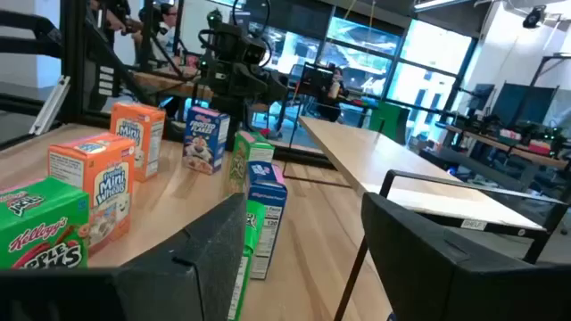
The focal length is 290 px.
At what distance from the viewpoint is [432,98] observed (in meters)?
4.653

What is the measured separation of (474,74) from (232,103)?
4928 mm

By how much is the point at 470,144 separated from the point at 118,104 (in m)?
4.322

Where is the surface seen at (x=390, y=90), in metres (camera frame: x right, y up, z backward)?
(1.705, 1.096, -4.630)

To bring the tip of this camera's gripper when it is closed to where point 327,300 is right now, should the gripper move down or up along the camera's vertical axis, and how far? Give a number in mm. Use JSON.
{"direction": "down", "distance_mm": 148}

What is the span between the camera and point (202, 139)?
57.2 centimetres

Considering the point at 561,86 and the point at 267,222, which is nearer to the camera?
the point at 267,222

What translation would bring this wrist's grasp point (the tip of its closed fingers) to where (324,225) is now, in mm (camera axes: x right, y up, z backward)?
(60, -97, -395)

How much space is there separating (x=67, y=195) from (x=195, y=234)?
18.7cm

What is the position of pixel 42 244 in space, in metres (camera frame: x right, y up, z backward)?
(-0.161, -0.057, -0.190)

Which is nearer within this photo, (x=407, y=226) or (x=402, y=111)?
(x=407, y=226)

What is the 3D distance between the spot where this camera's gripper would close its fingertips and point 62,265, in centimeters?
21.1

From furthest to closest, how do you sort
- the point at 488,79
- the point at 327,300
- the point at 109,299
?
the point at 488,79
the point at 327,300
the point at 109,299

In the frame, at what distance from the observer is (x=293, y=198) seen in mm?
577

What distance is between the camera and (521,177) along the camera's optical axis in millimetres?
2946

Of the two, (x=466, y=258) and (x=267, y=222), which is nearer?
(x=466, y=258)

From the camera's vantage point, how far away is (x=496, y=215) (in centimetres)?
30.6

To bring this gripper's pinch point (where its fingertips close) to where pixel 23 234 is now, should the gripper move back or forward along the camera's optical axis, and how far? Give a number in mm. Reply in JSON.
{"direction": "forward", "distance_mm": 67}

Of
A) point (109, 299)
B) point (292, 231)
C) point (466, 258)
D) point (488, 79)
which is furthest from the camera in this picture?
point (488, 79)

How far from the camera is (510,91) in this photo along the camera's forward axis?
12.192ft

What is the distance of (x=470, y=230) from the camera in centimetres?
28.5

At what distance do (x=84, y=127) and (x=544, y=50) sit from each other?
5010 millimetres

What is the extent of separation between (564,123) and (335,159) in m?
4.168

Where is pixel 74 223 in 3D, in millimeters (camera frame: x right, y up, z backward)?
(-155, -48, -212)

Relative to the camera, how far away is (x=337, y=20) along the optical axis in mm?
4347

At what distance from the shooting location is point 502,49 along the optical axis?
13.457 ft

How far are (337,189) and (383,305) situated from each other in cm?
34.8
